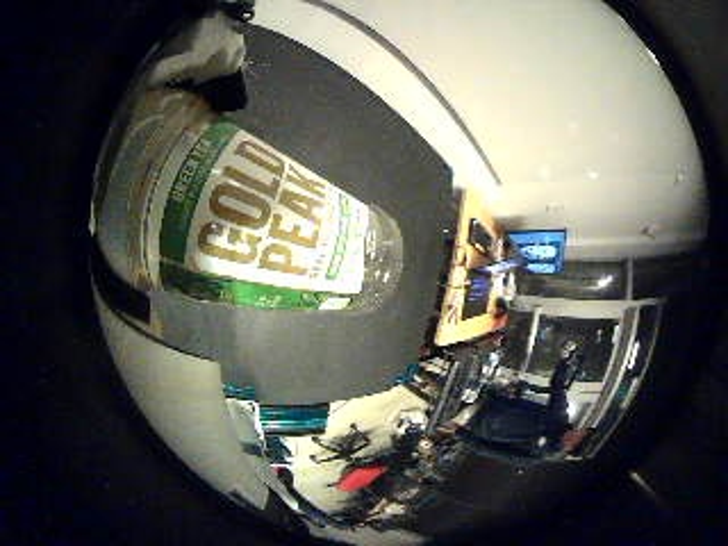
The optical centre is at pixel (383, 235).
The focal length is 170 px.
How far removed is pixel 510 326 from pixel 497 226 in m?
2.03

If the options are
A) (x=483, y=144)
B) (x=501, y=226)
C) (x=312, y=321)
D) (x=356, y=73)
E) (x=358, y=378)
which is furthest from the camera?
(x=501, y=226)

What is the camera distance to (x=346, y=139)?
0.40m

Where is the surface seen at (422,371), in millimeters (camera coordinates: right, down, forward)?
(237, 1283, 1305)

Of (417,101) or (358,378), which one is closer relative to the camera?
(358,378)

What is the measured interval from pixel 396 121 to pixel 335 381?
770mm

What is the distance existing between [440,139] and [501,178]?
36.5 centimetres

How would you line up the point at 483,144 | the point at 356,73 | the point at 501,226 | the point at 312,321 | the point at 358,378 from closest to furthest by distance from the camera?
the point at 312,321 < the point at 358,378 < the point at 356,73 < the point at 483,144 < the point at 501,226

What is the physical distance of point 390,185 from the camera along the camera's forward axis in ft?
1.58

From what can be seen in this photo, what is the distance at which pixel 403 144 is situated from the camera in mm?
534

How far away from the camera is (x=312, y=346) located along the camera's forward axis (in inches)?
12.01

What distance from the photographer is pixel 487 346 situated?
1005 millimetres

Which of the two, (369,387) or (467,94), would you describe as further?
(467,94)

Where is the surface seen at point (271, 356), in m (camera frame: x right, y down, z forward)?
(-0.246, 0.246, 0.247)

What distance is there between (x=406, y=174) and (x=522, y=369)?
2.76m

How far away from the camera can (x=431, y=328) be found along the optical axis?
58.12 inches

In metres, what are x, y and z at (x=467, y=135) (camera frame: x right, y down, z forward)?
(0.268, -0.361, 0.574)

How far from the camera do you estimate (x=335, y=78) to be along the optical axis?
0.38 m

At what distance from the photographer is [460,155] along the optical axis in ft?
2.22

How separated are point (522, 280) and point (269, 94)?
2911mm

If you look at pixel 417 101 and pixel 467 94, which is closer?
pixel 467 94

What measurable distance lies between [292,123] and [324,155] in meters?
0.11

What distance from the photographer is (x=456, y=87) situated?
412mm
